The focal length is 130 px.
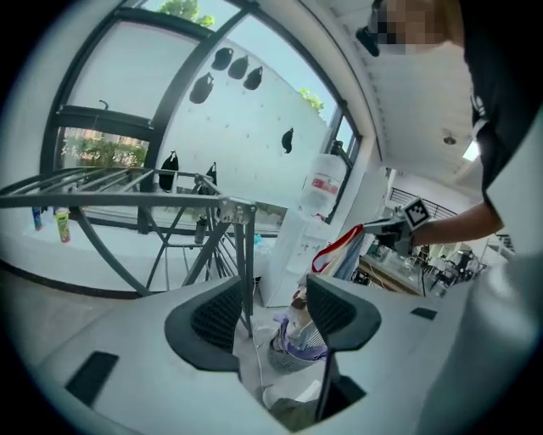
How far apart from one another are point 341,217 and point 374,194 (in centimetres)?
73.2

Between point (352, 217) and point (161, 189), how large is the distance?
262.2cm

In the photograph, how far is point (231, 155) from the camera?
0.964 metres

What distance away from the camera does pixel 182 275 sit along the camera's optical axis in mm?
694

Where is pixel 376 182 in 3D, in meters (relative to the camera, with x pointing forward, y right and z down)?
(1.838, 1.754, -0.590)

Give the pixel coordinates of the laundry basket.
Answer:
(288, 361)

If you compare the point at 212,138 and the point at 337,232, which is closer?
the point at 212,138

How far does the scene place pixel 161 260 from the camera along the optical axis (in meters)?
0.586

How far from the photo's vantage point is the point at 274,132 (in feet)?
3.608

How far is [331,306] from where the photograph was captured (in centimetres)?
6.4

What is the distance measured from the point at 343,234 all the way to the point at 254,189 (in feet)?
6.111

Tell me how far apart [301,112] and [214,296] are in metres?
1.651

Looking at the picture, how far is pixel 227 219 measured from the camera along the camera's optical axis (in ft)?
0.896

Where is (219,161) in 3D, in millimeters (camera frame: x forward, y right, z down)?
(926, -442, -441)

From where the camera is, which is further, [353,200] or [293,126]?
[353,200]

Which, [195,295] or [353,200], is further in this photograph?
[353,200]

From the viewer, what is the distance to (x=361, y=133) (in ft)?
6.525

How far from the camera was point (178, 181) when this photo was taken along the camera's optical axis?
0.797 metres
